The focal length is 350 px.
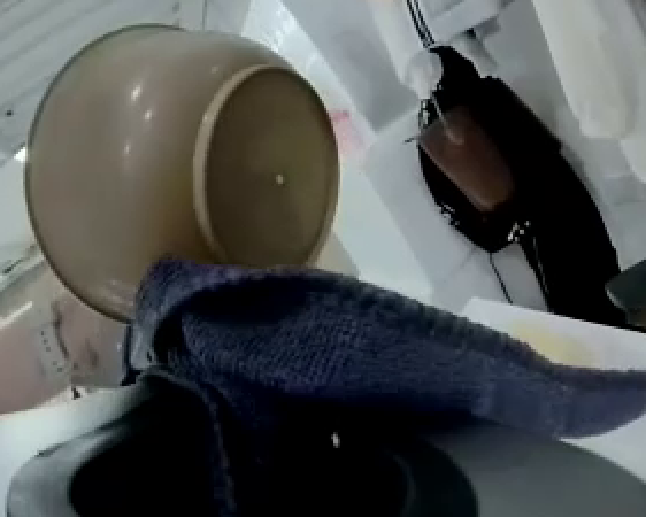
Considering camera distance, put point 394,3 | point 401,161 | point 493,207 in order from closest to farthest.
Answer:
point 394,3, point 493,207, point 401,161

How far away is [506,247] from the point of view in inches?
39.80

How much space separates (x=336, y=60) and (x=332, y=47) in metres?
0.05

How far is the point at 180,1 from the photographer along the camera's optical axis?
2.00m

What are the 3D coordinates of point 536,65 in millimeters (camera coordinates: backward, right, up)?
(-811, 602, 491)

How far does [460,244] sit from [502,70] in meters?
0.55

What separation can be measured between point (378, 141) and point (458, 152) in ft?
0.80

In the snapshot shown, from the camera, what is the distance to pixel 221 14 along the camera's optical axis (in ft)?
6.33

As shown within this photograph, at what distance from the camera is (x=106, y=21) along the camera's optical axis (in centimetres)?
169.6

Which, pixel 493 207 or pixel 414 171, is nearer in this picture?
pixel 493 207

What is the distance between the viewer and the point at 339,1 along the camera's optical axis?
98.3 cm

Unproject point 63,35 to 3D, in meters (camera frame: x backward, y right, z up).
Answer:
(-1.511, -1.602, 1.394)

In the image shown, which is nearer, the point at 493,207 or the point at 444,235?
the point at 493,207

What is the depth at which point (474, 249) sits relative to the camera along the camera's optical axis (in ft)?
3.78

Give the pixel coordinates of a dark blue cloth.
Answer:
(371, 348)

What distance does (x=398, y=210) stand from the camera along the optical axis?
1043mm

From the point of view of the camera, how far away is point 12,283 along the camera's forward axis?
4.25m

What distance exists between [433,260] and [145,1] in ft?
7.92
